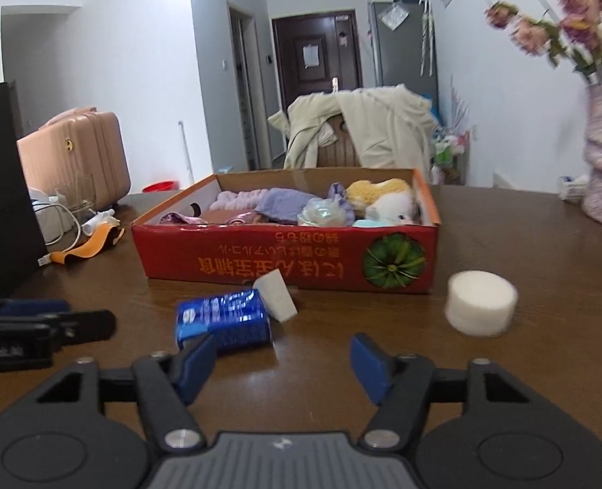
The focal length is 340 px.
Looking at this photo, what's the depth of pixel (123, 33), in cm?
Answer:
The distance from the camera to pixel (123, 33) is 242 cm.
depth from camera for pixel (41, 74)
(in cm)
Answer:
Relative to the camera, pixel (41, 74) sits at a depth of 273 cm.
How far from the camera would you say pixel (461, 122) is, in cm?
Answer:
The distance from the camera to pixel (461, 122) is 189 cm.
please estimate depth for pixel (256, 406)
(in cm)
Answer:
From the viewpoint of this photo, pixel (256, 406) is 21 cm away.
